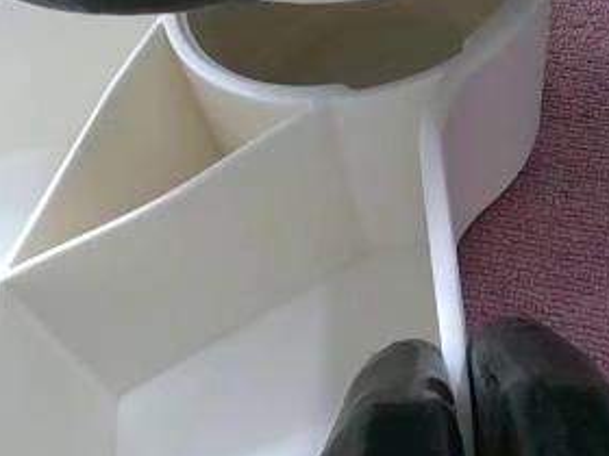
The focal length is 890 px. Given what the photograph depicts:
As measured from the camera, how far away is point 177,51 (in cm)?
14.4

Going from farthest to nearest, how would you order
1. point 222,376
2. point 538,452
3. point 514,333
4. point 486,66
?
1. point 222,376
2. point 486,66
3. point 514,333
4. point 538,452

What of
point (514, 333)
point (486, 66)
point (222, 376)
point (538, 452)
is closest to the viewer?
point (538, 452)

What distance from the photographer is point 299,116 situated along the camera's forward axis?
0.130 meters

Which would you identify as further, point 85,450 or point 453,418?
point 85,450

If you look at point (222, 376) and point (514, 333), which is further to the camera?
point (222, 376)

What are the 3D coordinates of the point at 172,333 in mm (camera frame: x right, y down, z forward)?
(-22, 18, 150)

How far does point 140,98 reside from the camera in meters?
0.152

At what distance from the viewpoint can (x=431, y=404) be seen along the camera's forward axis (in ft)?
0.241

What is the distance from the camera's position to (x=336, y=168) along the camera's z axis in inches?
5.44

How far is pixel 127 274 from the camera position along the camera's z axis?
0.455ft

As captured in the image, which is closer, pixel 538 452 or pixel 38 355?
pixel 538 452

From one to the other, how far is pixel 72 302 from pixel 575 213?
0.270 feet

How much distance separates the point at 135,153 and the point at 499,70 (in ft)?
0.207

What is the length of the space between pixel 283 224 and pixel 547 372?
0.075m

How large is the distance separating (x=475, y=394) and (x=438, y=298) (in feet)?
0.063

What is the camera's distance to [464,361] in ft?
0.298

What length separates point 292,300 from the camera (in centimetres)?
15.5

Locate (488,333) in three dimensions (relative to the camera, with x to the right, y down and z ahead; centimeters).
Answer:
(1.9, 1.1, 8.9)

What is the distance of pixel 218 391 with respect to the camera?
149 millimetres

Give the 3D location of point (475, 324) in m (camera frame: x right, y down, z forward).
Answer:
(0.028, 0.016, 0.141)

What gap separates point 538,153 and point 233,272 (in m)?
0.057
